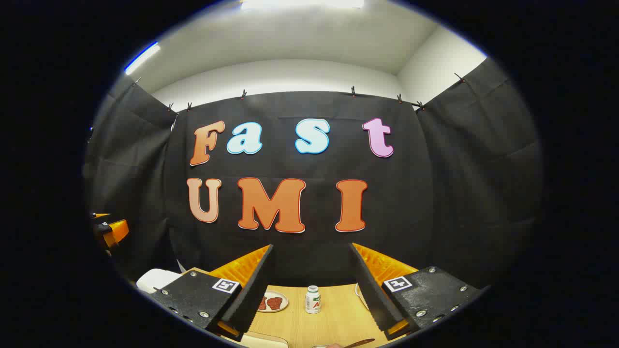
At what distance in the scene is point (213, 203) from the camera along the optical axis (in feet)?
2.50

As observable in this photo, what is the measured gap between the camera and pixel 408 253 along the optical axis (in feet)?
2.32

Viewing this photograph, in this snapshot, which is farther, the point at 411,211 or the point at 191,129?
the point at 191,129

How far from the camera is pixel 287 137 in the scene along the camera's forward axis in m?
0.84

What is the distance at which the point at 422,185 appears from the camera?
2.637ft

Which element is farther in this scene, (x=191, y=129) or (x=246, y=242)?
(x=191, y=129)

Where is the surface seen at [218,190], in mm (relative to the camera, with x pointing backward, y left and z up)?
(-775, 523, -80)

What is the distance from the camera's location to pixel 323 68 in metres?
1.65

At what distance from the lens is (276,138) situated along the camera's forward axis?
839 millimetres

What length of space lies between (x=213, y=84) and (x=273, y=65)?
2.909 ft

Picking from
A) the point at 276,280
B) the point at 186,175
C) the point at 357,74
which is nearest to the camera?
the point at 276,280

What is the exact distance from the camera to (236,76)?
146.1 centimetres

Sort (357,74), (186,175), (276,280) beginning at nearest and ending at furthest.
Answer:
(276,280) < (186,175) < (357,74)

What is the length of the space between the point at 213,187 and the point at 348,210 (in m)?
0.77

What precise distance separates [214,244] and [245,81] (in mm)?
2036

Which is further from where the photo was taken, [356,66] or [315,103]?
[356,66]

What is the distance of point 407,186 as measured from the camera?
80.4 cm

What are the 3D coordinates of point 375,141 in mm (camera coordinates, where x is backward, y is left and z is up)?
(-863, -402, 248)

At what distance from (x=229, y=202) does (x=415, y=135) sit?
1315 mm

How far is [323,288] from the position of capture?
24.61 inches

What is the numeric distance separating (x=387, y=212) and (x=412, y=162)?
42.0 cm

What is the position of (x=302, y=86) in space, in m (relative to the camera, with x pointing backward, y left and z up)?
(-1.552, 0.083, 1.229)

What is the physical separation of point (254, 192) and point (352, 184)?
0.51 metres
